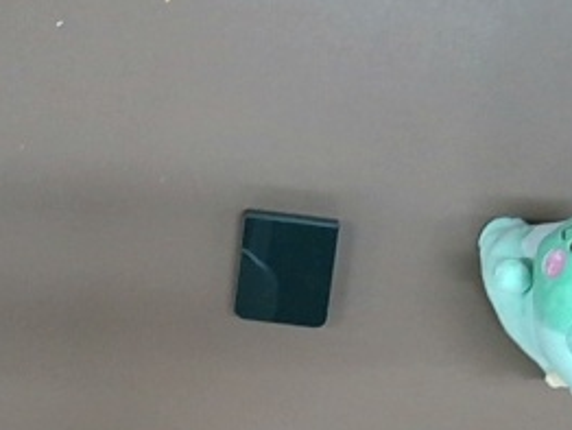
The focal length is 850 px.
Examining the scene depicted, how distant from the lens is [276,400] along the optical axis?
673 millimetres

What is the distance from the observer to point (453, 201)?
0.64 m

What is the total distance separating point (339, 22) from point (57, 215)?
0.850ft

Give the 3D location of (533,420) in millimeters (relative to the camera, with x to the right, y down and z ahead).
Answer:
(194, 162, 670)

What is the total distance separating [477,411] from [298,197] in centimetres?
22.1

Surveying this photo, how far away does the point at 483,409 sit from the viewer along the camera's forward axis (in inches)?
26.37

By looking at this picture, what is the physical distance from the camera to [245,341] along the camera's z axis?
0.67 m

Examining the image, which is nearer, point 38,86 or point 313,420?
point 38,86

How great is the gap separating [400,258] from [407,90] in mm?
127

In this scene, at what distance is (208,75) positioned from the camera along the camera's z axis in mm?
628

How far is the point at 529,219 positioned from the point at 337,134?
0.517ft

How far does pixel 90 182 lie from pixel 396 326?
26.1 centimetres

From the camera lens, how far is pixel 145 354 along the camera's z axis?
669 mm

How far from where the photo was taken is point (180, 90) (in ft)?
2.07

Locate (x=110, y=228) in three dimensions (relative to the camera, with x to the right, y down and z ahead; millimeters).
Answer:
(-137, 10, 651)

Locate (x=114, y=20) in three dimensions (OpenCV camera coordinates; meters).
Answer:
(-0.127, -0.144, 0.622)

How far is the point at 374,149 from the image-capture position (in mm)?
635

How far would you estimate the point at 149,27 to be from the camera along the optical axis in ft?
2.04

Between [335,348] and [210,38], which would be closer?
[210,38]

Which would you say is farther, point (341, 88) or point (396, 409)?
point (396, 409)

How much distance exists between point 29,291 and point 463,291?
34.0 centimetres
